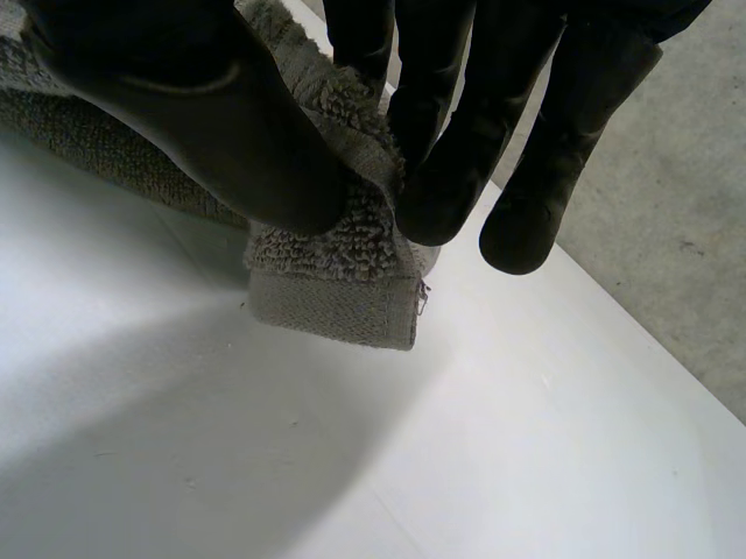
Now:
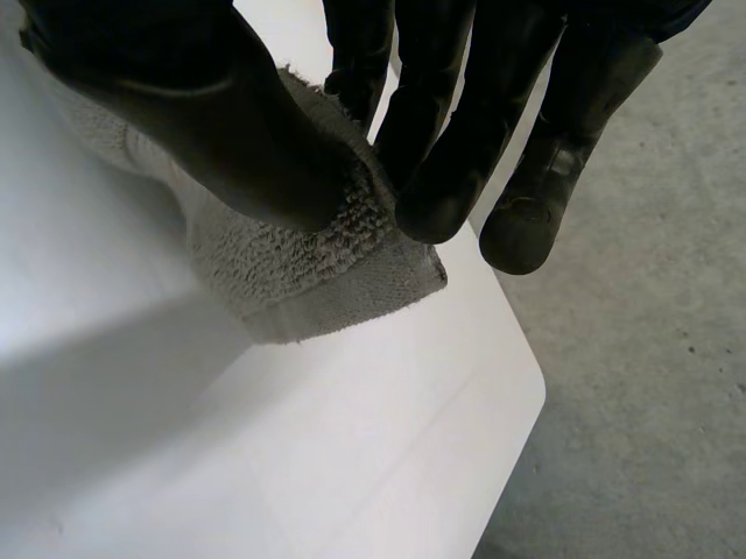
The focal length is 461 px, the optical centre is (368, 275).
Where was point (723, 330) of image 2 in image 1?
out of view
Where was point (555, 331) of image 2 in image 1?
[742, 366]
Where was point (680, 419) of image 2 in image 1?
out of view
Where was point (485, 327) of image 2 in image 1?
[667, 382]
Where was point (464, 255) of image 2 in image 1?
[597, 301]
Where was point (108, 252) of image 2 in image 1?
[222, 376]
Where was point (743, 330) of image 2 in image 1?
out of view
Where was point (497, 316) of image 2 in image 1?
[665, 365]
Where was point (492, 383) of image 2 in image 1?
[720, 456]
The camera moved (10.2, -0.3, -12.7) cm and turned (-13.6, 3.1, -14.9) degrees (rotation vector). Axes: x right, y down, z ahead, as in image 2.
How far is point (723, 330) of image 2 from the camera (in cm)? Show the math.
Same point in image 1: out of view, so can't triangulate
Depth by eye ~ 60.4 cm
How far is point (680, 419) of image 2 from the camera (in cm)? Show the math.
Same point in image 1: out of view, so can't triangulate
Depth by eye ~ 65.9 cm
